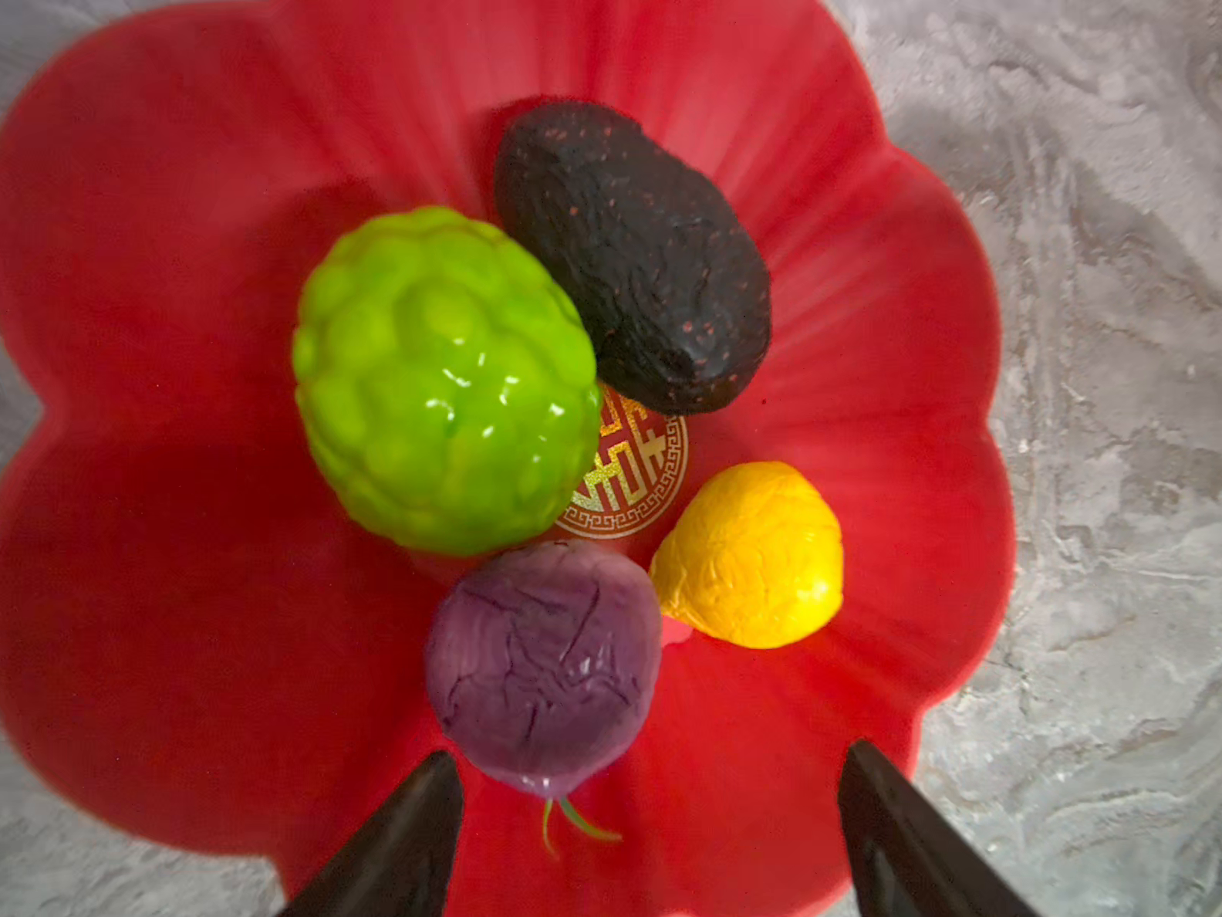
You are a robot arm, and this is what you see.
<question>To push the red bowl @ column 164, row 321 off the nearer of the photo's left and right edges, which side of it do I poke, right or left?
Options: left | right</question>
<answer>right</answer>
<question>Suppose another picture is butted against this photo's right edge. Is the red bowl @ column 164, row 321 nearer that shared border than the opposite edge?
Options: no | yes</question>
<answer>no</answer>
